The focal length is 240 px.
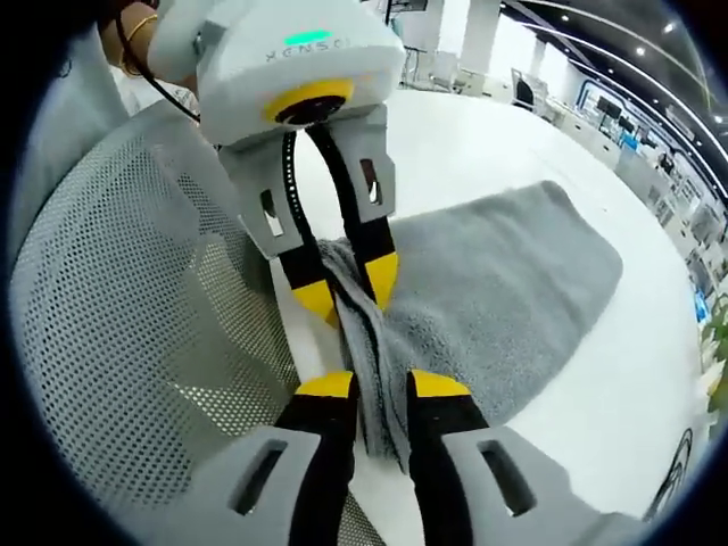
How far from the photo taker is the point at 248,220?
107 millimetres

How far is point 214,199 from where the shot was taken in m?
0.184

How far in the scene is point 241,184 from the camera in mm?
97

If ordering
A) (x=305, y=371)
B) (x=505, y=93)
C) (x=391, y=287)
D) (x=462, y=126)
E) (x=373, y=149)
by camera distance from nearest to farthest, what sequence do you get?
(x=373, y=149) < (x=305, y=371) < (x=391, y=287) < (x=462, y=126) < (x=505, y=93)

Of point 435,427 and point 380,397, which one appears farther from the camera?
point 380,397

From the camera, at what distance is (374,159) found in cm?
11.8

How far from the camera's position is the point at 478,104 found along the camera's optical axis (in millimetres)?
661

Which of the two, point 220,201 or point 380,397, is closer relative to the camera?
point 380,397

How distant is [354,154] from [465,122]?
0.509 meters

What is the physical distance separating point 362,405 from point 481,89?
445.6cm

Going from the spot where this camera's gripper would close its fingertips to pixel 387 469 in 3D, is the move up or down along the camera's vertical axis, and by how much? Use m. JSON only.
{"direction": "down", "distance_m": 0.069}

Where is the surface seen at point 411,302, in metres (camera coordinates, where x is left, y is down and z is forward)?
(-0.024, 0.026, 0.162)

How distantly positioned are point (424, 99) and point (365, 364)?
2.389 ft

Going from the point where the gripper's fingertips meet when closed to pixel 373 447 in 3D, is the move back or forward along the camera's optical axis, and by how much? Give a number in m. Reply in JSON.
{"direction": "back", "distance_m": 0.019}

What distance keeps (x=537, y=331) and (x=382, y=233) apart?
0.139 meters

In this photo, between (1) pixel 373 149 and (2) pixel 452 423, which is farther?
(1) pixel 373 149

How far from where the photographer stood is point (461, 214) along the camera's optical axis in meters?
0.221

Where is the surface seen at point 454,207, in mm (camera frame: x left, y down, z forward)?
(-78, -57, 227)

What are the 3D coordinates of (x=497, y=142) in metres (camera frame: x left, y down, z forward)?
(-0.257, -0.259, 0.416)

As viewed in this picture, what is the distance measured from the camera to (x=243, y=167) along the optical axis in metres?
0.094

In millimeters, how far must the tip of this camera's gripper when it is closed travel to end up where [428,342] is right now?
28

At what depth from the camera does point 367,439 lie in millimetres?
110

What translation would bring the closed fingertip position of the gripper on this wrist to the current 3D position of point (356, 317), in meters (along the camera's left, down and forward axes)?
(0.023, -0.023, 0.014)

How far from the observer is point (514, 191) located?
24.5 cm

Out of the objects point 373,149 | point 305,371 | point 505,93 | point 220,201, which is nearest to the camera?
point 373,149

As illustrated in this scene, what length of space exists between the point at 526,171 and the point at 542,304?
11.89 inches

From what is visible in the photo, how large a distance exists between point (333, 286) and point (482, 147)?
400 millimetres
